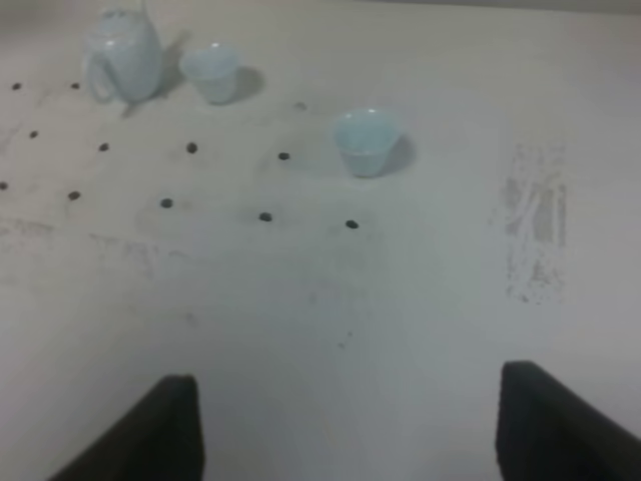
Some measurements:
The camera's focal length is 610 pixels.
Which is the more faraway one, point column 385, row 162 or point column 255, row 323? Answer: point column 385, row 162
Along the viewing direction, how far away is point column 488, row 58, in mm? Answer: 626 mm
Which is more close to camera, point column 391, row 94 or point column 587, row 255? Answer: point column 587, row 255
